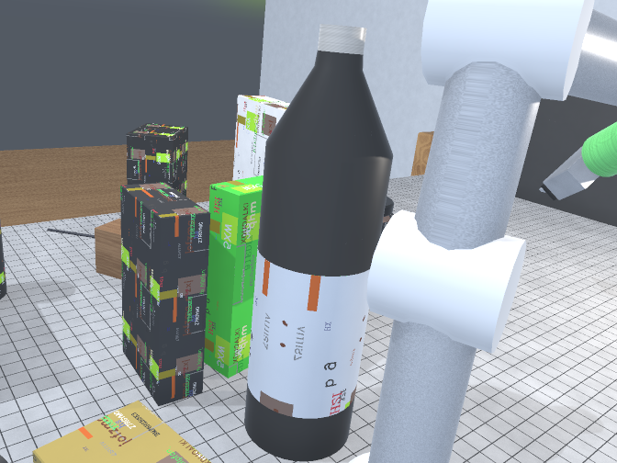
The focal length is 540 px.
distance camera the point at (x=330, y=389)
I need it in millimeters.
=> 391
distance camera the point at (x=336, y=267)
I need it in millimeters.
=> 356
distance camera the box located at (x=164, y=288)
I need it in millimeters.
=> 412
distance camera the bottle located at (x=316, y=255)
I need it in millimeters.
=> 351
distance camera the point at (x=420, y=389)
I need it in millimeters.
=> 295
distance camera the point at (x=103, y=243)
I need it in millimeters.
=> 654
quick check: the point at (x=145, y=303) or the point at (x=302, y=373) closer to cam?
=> point at (x=302, y=373)
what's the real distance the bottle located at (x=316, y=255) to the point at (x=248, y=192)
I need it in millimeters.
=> 118
